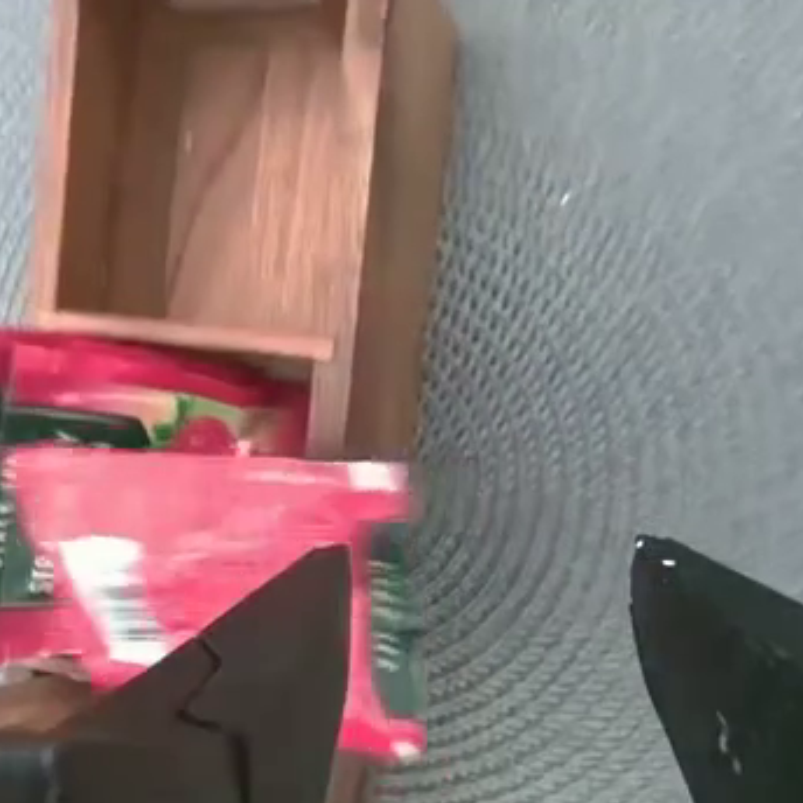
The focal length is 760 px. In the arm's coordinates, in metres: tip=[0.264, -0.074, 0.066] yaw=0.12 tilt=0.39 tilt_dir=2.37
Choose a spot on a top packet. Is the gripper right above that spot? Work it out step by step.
Top packet: pixel (225, 542)
Where the gripper would land: (540, 489)
Error right in the picture ~ -0.049 m
Error up in the picture ~ -0.003 m
Picture right, in the arm's axes = (cos(yaw), sin(yaw)) = (cos(0.12), sin(0.12)) = (0.993, 0.120)
Picture up, in the arm's axes = (-sin(yaw), cos(yaw)) = (-0.120, 0.993)
Move = error right * picture right + error up * picture up = -0.049 * (0.993, 0.120) + (-0.003) * (-0.120, 0.993) = (-0.048, -0.009) m
New position = tip + move = (0.264, -0.074) + (-0.048, -0.009) = (0.216, -0.083) m
Distance to move = sqrt((-0.048)**2 + (-0.009)**2) = 0.049 m
Lined up (within 0.02 m)? 0.049 >= 0.02, so no
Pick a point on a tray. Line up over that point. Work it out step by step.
Tray: pixel (211, 187)
Where the gripper would land: (540, 489)
Error right in the picture ~ -0.081 m
Error up in the picture ~ 0.076 m
Picture right, in the arm's axes = (cos(yaw), sin(yaw)) = (cos(0.12), sin(0.12)) = (0.993, 0.120)
Picture up, in the arm's axes = (-sin(yaw), cos(yaw)) = (-0.120, 0.993)
Move = error right * picture right + error up * picture up = -0.081 * (0.993, 0.120) + 0.076 * (-0.120, 0.993) = (-0.090, 0.066) m
New position = tip + move = (0.264, -0.074) + (-0.090, 0.066) = (0.174, -0.008) m
Distance to move = sqrt((-0.090)**2 + 0.066**2) = 0.112 m
Lined up already (within 0.02 m)? 0.112 >= 0.02, so no
